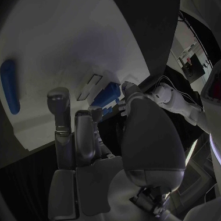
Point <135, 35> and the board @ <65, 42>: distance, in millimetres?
91mm

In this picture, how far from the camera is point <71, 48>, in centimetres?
6.3cm

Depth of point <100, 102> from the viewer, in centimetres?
14.8cm

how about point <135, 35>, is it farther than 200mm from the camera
no

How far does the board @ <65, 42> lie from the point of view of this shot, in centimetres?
5.5cm

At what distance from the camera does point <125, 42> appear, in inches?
3.7in

